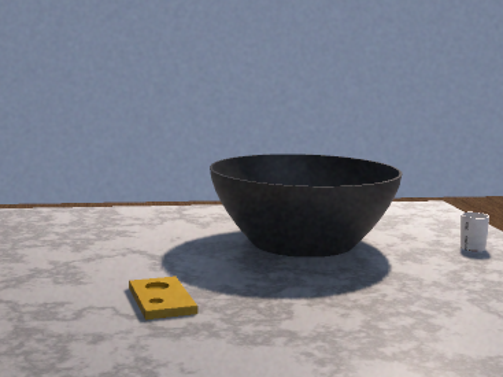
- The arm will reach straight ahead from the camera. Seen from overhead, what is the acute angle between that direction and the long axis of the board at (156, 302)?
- 19°.
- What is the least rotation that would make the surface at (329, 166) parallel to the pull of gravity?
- 15°.
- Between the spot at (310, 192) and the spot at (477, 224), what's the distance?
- 24.7 centimetres.
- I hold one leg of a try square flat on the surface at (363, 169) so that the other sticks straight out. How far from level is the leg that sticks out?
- 14°.
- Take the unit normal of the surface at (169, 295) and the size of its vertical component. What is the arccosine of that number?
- 4°.
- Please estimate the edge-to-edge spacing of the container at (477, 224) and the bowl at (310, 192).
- 9.2 centimetres.
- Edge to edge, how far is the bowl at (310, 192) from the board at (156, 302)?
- 12.6 centimetres.
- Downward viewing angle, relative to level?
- 11°.
